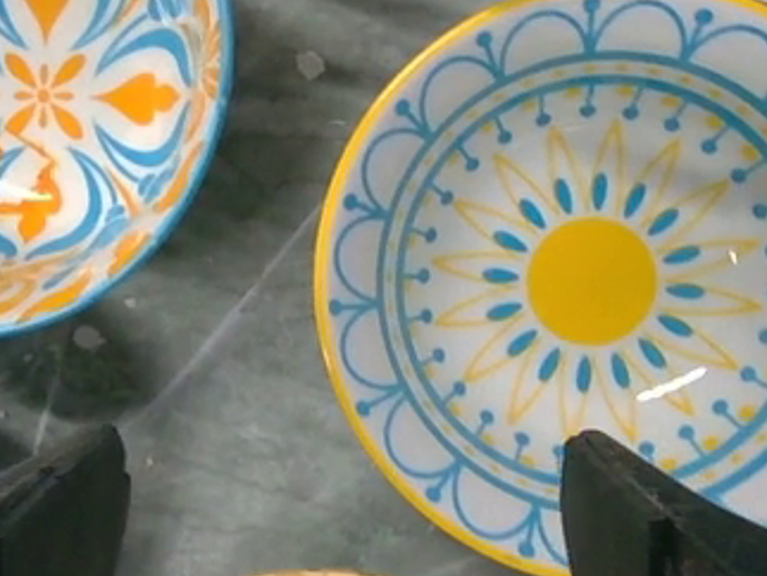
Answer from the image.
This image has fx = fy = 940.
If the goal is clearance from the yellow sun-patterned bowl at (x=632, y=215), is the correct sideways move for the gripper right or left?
left
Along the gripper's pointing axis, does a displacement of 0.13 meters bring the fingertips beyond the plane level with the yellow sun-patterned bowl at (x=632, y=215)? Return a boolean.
true
